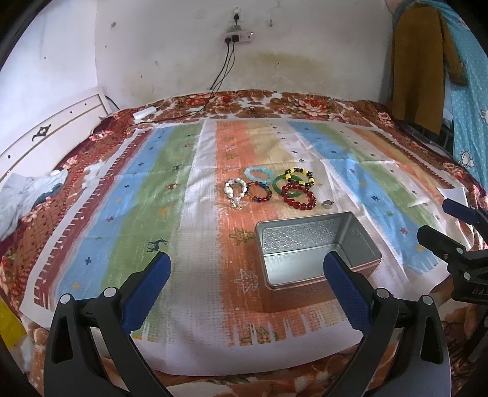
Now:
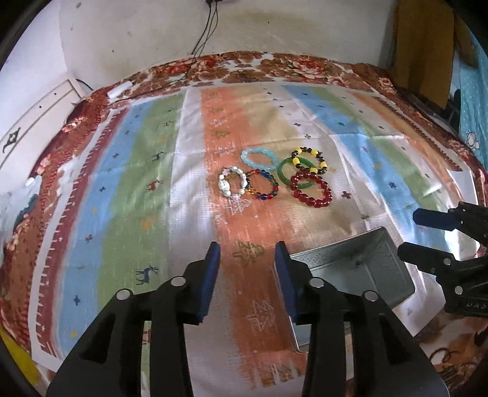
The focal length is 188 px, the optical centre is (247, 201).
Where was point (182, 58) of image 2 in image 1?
[202, 92]
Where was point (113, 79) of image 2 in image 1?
[139, 103]
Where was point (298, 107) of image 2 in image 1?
[297, 138]
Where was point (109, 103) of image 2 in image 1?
[134, 123]
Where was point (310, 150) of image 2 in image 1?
[301, 170]
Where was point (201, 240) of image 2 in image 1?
[205, 224]
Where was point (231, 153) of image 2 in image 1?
[237, 170]
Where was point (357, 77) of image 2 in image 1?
[357, 114]
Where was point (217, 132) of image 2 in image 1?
[227, 155]
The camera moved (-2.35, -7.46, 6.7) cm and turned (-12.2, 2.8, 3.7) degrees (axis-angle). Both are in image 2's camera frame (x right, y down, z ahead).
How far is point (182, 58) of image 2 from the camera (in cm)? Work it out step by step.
Same point in image 1: (202, 92)
Lens distortion: too large to triangulate
Estimated depth ≈ 74.7 cm
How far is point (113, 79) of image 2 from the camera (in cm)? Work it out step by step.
Same point in image 1: (139, 103)
Lens distortion: too large to triangulate
Estimated depth ≈ 71.1 cm
